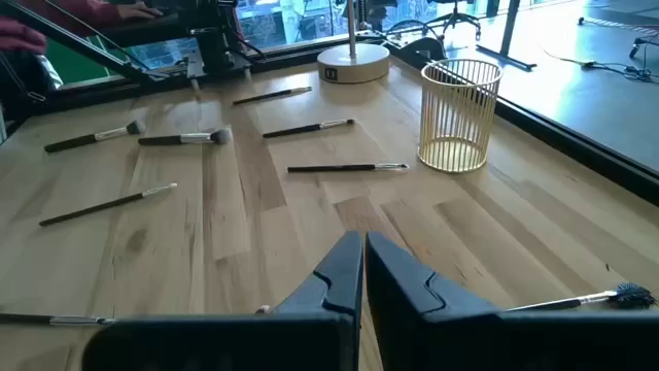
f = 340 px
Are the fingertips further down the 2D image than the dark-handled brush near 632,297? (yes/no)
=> No
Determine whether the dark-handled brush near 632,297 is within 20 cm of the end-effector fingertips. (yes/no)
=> No
